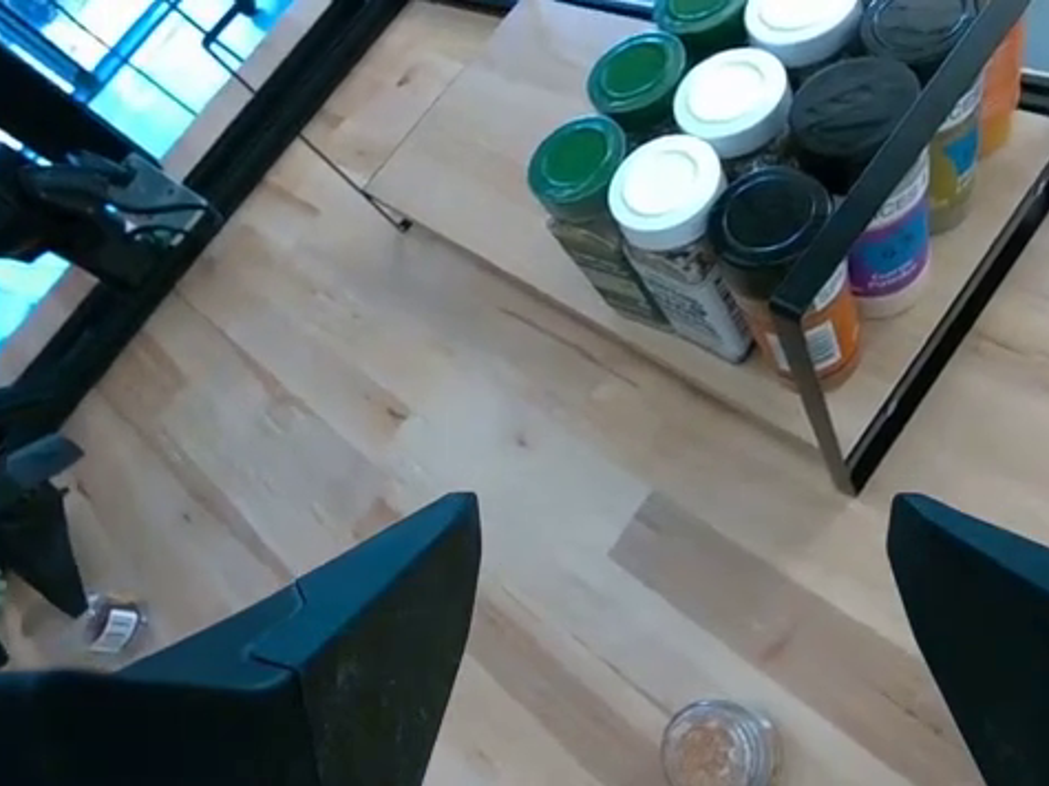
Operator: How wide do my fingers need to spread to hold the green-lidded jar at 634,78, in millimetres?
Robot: 42 mm.
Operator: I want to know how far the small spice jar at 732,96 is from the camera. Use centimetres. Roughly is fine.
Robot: 27 cm.
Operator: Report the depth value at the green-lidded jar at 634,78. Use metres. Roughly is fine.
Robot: 0.30 m.
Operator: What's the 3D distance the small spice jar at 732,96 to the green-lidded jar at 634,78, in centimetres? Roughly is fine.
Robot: 5 cm.
